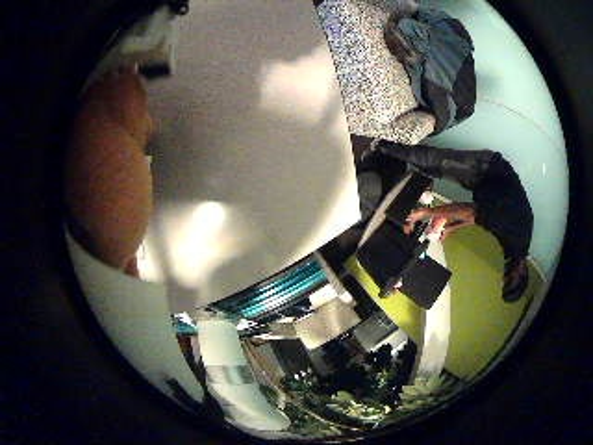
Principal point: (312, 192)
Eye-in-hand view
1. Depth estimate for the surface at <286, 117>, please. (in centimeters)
About 9 cm
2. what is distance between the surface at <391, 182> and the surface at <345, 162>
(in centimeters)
About 173 cm
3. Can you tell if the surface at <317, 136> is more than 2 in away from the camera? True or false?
True
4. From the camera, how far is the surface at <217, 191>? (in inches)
About 4 in
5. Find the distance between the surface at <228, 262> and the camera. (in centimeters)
About 12 cm
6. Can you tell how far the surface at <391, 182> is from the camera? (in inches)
About 62 in
